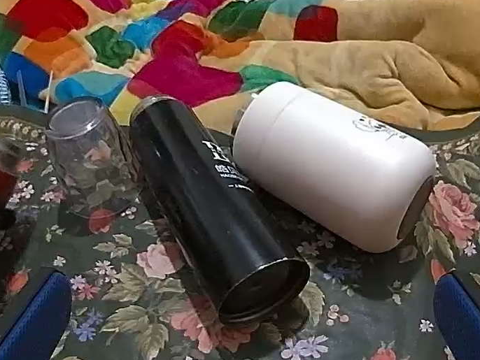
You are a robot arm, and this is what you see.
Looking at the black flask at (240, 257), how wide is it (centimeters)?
about 6.1 cm
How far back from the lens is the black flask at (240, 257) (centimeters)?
about 24.1 cm
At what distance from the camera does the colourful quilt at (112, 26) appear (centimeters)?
about 85.0 cm
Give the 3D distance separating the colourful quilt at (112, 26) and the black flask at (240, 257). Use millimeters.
about 745 mm
